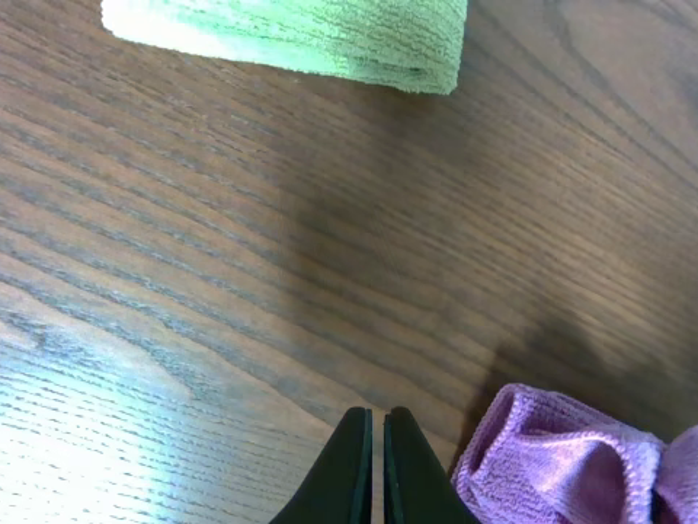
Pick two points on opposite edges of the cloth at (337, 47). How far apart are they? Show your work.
Real size: about 12.7 cm
Endpoints: (162, 47), (461, 47)
Size in pixels = 461 - 162 = 299 px
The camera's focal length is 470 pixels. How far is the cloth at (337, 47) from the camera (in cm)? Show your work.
Depth = focal length * real size / size in pixels = 470 * 12.7 / 299 = 20.0 cm
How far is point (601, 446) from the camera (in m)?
0.203
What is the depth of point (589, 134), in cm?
25.6
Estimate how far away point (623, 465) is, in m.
0.198
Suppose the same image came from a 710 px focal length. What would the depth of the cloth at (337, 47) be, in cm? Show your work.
Depth = focal length * real size / size in pixels = 710 * 12.7 / 299 = 30.2 cm
